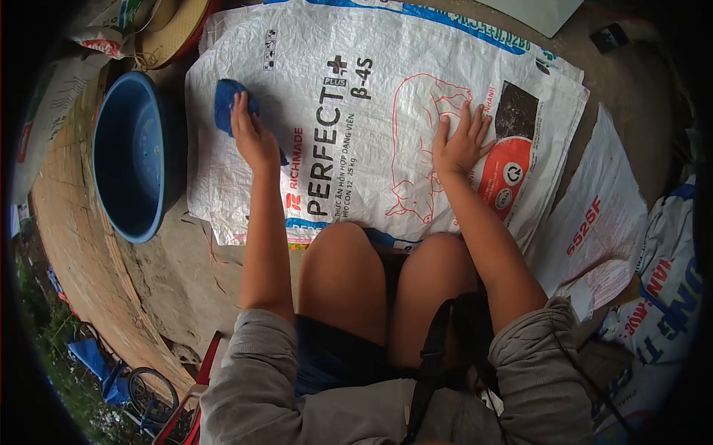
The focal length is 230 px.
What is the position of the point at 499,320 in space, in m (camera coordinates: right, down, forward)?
(0.163, 0.119, 0.217)

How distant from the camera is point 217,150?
0.388 metres

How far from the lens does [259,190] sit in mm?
334

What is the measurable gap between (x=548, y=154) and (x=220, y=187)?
713mm

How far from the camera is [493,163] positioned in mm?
404

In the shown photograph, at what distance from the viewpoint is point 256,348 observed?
8.43 inches

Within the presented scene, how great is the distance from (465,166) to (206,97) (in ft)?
1.724

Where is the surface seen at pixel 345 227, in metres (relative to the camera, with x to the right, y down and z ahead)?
(-0.030, 0.012, 0.425)

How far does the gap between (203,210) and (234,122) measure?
0.223 m

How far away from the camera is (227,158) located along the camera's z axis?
403mm

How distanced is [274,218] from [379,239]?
0.744 feet

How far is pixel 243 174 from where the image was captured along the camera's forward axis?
1.387 ft

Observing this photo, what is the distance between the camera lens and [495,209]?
42.8 centimetres

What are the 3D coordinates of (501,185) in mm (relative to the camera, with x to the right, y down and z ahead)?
(290, -75, 406)

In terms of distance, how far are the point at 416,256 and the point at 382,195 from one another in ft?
0.441

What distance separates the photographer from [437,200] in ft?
1.425

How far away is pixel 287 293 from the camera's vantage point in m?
0.343

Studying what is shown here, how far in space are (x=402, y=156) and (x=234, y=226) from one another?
0.384 meters
